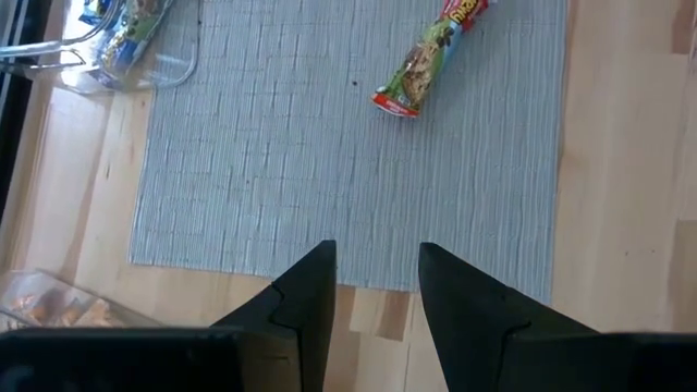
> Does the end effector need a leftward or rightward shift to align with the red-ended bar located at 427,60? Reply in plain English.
In this image, the red-ended bar located at 427,60 sits on the gripper's right.
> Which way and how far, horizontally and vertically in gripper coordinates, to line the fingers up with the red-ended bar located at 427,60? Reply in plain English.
To line the gripper up with the red-ended bar located at 427,60 in its own frame, it should move 50 mm to the right and 64 mm up.
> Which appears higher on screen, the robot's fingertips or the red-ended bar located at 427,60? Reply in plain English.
The red-ended bar located at 427,60 is higher in the photo.
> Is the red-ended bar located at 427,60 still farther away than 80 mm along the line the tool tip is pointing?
yep
